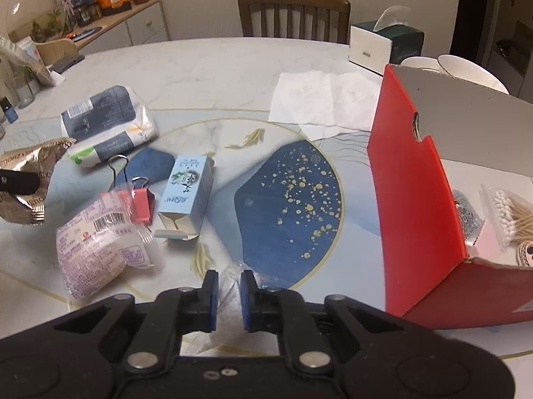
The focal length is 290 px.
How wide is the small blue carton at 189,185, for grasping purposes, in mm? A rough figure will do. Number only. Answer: 41
